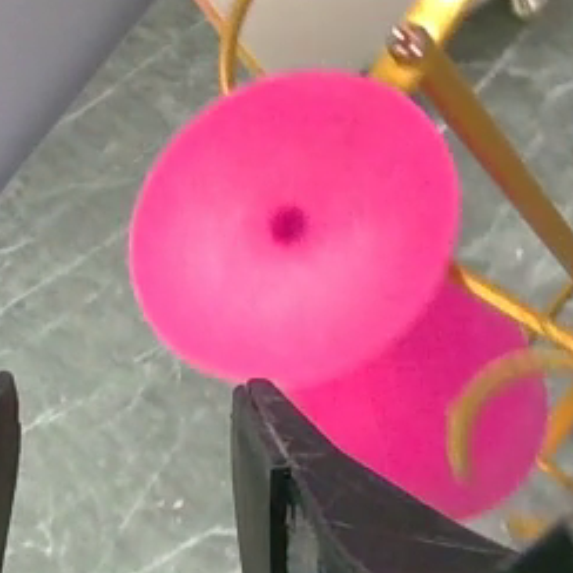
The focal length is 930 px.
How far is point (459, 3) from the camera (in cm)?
20.5
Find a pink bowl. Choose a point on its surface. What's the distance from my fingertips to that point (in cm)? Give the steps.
Where the fingertips would meet: pixel (141, 382), depth ≈ 14.9 cm
Pink bowl: pixel (297, 214), depth ≈ 20.7 cm
Ahead = object depth - fingertip depth = 20.7 - 14.9 = 5.8 cm
Right of the fingertips ≈ 3.3 cm
Down from the fingertips ≈ -3.1 cm
Straight-line distance = sqrt(ahead^2 + right^2 + down^2) = sqrt(5.8^2 + 3.3^2 + (-3.1)^2) = 7.4 cm
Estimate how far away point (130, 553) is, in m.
0.591
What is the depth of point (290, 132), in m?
0.212
